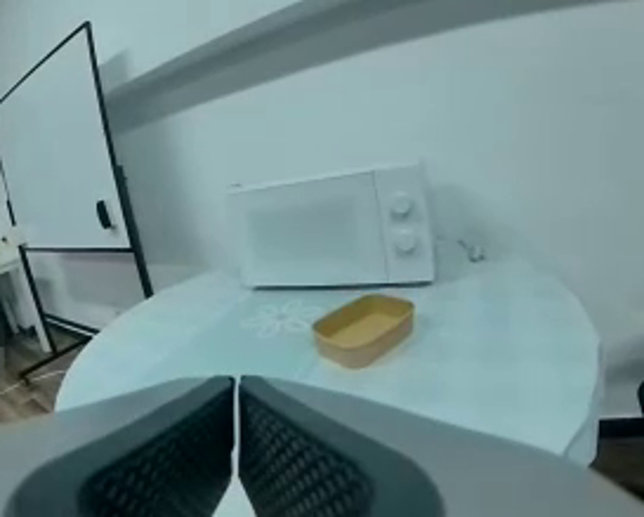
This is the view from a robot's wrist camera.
**the camera and the surface at column 536, row 173 less than 15 inches apart? Format: JSON**
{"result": false}

**So how far away from us is the surface at column 64, row 69 in this picture? Measure in inches. Format: JSON**
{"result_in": 40.8}

**Compute the norm of the vector from the surface at column 64, row 69 to the surface at column 447, row 171. Measure in inches. Format: JSON**
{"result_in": 56.4}

**How far apart, point to point, are the surface at column 322, row 367 and the surface at column 286, row 43? Measure in inches. Format: JSON**
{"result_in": 38.2}

